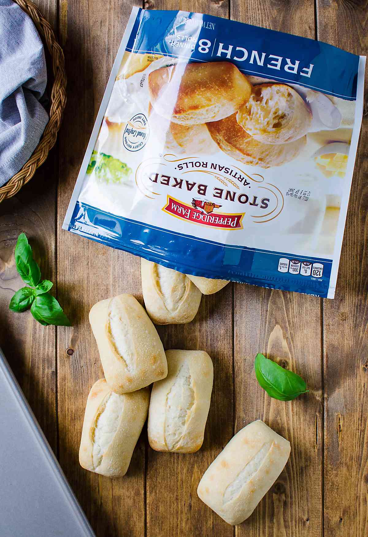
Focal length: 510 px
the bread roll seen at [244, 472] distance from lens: 44 cm.
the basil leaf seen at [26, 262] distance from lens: 46 cm.
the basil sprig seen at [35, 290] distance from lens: 47 cm.
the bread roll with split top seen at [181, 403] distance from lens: 44 cm.
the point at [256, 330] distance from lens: 48 cm.
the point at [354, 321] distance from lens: 48 cm.
